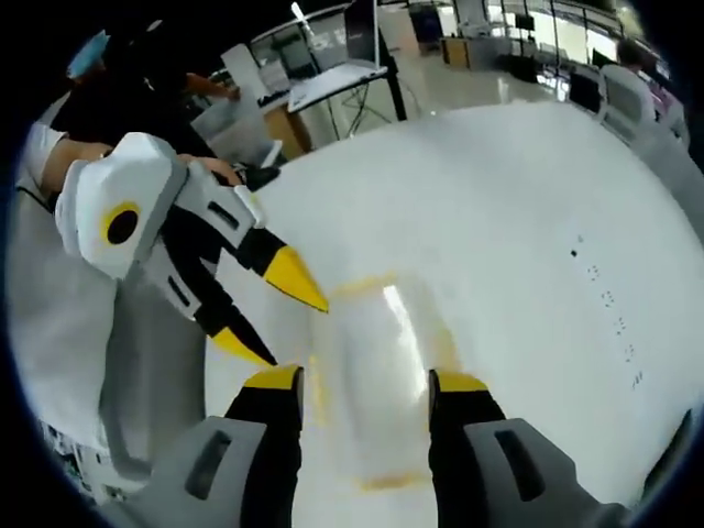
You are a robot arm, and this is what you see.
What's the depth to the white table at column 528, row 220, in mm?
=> Roughly 264mm from the viewpoint.
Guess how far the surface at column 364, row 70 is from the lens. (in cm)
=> I'd estimate 43.6cm.
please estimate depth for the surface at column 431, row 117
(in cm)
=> 49.4cm from the camera.
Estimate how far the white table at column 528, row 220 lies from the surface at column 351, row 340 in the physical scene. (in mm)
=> Best guess: 289mm.
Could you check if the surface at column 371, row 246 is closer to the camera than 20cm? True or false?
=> false
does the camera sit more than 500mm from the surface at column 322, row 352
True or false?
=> false
